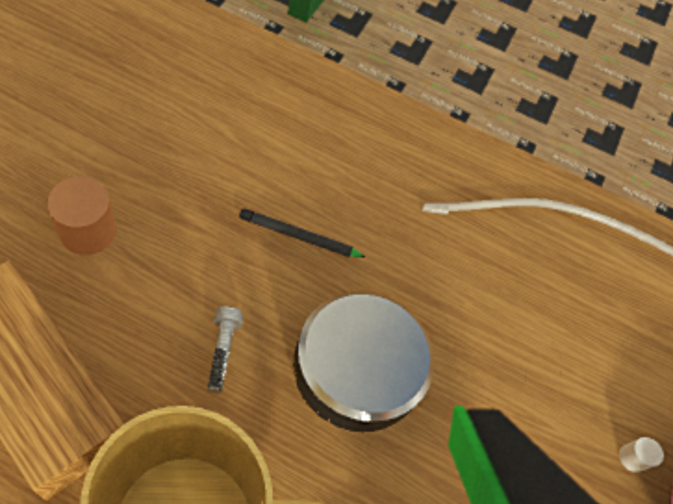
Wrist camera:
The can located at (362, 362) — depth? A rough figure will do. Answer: 409 mm.
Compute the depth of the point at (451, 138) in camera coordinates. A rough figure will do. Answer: Depth: 555 mm.
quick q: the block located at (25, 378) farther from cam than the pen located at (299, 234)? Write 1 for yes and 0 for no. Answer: 0
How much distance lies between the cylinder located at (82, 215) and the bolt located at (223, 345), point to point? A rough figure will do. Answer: Estimated: 124 mm.
